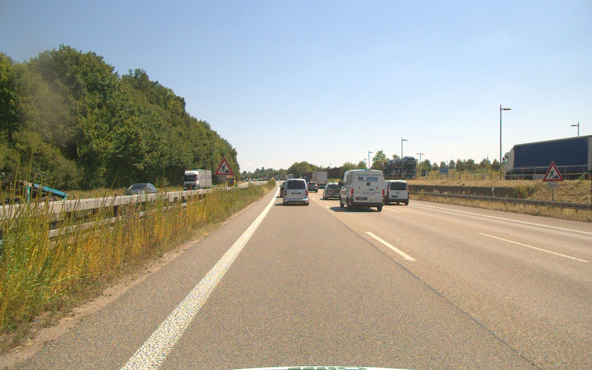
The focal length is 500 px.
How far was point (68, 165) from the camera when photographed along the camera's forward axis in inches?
2328

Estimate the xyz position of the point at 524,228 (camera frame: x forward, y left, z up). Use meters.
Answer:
(18.20, -8.20, -1.61)

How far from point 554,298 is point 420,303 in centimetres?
197

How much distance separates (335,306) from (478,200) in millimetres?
32516

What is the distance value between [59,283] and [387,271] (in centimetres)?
536

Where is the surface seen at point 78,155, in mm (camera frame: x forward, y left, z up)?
(63552, 28393, 3221)

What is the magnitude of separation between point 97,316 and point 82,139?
211 feet

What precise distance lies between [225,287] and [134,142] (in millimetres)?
74223

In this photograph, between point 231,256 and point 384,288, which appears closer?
point 384,288

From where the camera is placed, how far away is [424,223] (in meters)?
19.7

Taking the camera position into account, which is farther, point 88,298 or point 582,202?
point 582,202

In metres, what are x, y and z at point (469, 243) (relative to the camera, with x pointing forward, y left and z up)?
(13.35, -4.53, -1.57)

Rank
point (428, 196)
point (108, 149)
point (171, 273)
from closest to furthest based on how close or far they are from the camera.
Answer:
point (171, 273)
point (428, 196)
point (108, 149)

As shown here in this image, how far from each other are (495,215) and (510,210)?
4.69 metres

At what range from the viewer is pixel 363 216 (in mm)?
23858

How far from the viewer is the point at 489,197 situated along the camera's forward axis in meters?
34.3

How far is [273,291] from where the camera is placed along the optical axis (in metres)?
7.16

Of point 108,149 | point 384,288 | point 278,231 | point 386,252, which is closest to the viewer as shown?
point 384,288

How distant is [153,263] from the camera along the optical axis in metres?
9.65

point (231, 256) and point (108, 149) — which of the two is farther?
point (108, 149)

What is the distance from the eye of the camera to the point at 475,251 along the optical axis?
11.8 m

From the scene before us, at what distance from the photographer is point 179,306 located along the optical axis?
625 cm

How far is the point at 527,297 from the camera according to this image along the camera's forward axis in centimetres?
704
